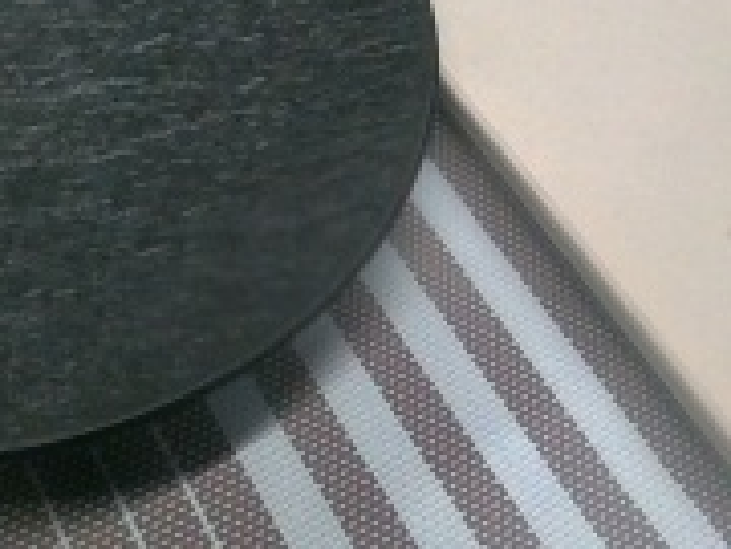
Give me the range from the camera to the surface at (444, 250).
21.1 cm
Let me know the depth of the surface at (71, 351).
16.6 cm
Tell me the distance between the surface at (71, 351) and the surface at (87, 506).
3.1 cm
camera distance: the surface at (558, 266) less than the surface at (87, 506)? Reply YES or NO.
NO
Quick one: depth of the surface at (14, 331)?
16.9 cm
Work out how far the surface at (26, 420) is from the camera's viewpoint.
15.6 cm
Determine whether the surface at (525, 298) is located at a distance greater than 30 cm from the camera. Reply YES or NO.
NO
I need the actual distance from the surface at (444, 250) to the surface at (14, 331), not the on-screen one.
9.9 cm
